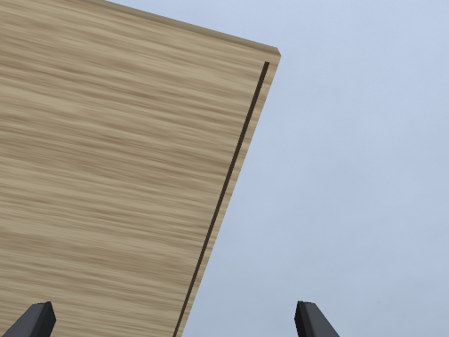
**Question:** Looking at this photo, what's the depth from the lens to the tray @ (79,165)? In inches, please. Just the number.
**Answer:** 7.6

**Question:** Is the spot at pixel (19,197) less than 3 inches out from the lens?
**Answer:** no

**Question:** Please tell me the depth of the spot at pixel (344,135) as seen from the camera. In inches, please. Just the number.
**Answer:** 7.5

